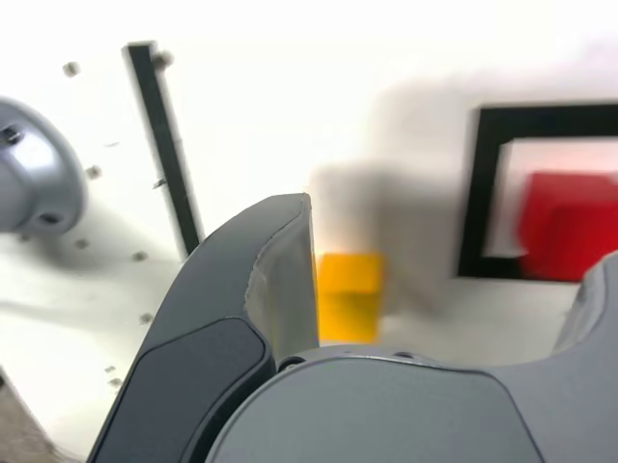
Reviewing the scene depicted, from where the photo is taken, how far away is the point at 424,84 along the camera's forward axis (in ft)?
0.62

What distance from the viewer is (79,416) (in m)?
0.44

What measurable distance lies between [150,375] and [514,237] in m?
0.21

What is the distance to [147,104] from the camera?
8.93 inches

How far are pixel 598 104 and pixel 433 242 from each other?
0.10m

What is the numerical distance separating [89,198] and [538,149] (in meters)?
0.29

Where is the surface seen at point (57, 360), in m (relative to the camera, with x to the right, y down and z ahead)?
(-0.261, 0.135, 0.391)

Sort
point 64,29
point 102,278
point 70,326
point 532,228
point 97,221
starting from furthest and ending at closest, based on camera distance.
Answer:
point 70,326 → point 102,278 → point 97,221 → point 64,29 → point 532,228

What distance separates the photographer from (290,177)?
23.0 centimetres

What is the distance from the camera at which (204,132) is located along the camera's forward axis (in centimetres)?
22.8

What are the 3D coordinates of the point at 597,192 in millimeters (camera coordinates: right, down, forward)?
(134, -18, 172)

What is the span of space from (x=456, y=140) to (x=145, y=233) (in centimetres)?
21.9

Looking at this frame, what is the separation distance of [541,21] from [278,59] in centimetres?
12.3

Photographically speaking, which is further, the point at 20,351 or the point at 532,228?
the point at 20,351

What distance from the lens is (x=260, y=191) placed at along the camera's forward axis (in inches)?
9.42

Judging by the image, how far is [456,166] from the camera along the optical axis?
205 mm

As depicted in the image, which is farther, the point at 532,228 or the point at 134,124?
the point at 134,124

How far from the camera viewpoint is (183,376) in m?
0.07

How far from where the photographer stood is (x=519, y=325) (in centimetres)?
24.7

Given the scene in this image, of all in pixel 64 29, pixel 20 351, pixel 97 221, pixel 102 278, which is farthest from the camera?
pixel 20 351

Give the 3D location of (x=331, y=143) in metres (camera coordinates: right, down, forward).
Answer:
(0.015, -0.050, 0.214)

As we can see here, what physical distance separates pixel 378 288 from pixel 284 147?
0.10 m
